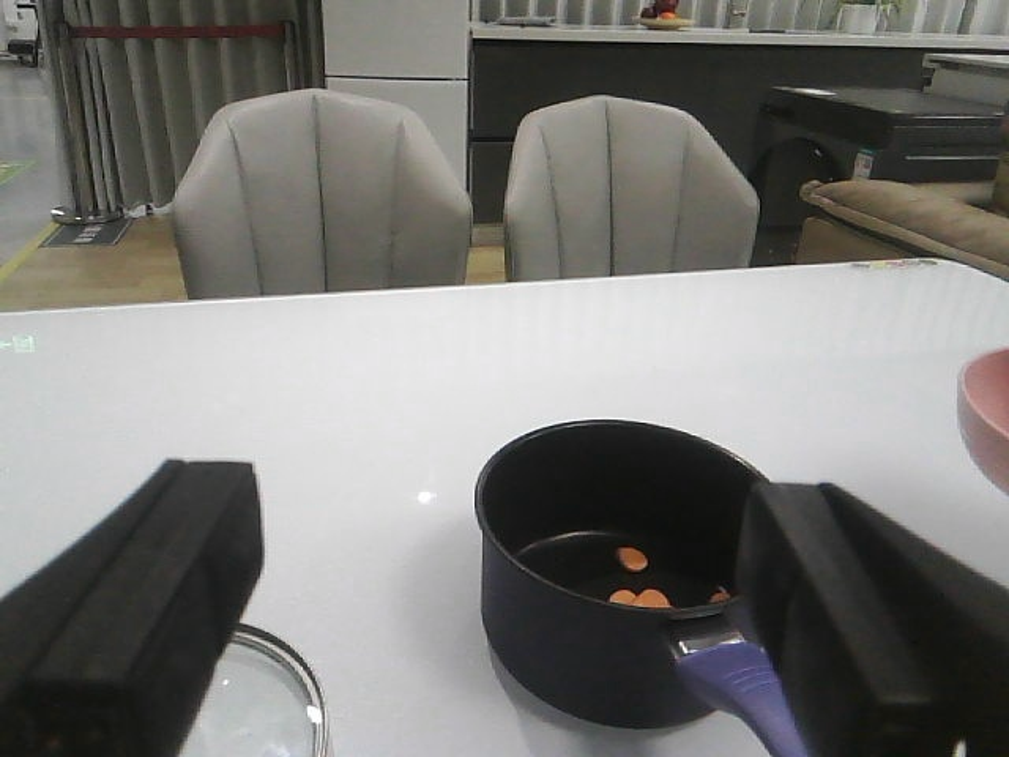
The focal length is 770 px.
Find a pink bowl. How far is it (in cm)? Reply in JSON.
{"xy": [982, 398], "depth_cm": 46.3}
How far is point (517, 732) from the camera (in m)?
0.386
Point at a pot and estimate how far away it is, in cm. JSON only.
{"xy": [579, 489], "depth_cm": 50.5}
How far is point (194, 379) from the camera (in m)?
0.714
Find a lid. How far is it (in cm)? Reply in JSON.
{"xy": [264, 708], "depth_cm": 39.5}
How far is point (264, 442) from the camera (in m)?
0.620
